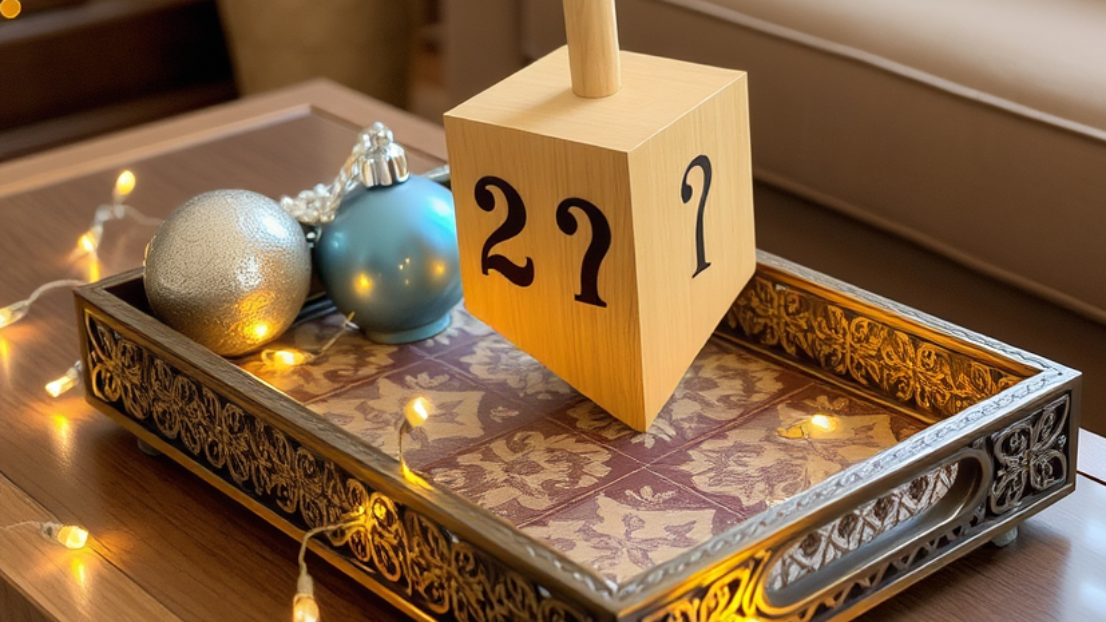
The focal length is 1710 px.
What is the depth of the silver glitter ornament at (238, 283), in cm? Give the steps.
Edge pixels: (143, 270), (312, 270)
Actual size: about 9.2 cm
Size in the image = 312 - 143 = 169 px
Depth = focal length * actual size / size in the image = 1710 * 9.2 / 169 = 93.1 cm
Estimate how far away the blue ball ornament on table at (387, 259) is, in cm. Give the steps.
Edge pixels: (411, 173), (411, 341)
Actual size: about 9.4 cm
Size in the image = 341 - 173 = 168 px
Depth = focal length * actual size / size in the image = 1710 * 9.4 / 168 = 95.7 cm
